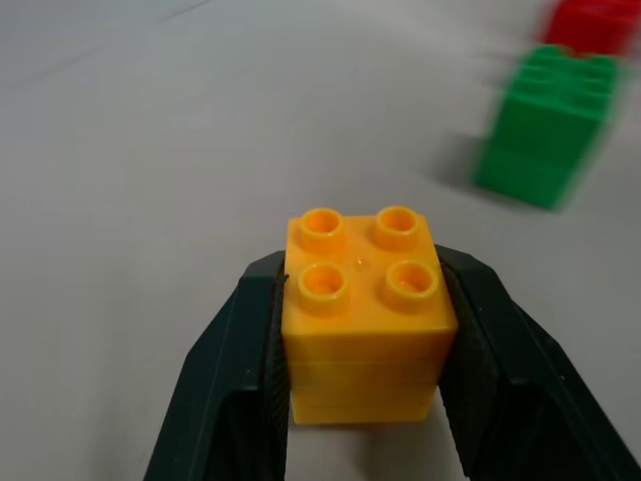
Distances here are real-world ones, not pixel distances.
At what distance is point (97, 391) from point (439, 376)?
0.081 meters

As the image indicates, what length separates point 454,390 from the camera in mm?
73

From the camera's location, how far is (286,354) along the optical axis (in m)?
0.074

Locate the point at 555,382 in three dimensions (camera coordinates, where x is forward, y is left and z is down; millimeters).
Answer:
(59, -35, 21)

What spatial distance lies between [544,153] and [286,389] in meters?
0.109

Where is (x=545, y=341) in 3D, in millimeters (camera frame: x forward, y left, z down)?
(62, -35, 16)

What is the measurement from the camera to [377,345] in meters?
0.073

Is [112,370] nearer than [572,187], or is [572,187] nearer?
[112,370]

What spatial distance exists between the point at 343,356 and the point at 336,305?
1.1 cm

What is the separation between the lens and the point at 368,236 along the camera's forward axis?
87 millimetres

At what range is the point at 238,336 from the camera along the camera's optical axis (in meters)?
0.064

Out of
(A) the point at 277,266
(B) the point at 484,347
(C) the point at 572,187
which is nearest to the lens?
(B) the point at 484,347

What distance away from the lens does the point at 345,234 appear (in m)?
0.088

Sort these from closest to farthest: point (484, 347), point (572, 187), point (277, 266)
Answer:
point (484, 347), point (277, 266), point (572, 187)

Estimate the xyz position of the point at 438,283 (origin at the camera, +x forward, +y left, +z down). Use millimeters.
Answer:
(73, -22, 8)

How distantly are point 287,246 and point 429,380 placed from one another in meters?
0.040

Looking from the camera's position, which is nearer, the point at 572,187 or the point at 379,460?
the point at 379,460

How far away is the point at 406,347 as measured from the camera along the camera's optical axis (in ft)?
0.238

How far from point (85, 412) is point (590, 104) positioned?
0.529ft

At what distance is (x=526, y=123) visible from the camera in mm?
124

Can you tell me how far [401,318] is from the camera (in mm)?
72
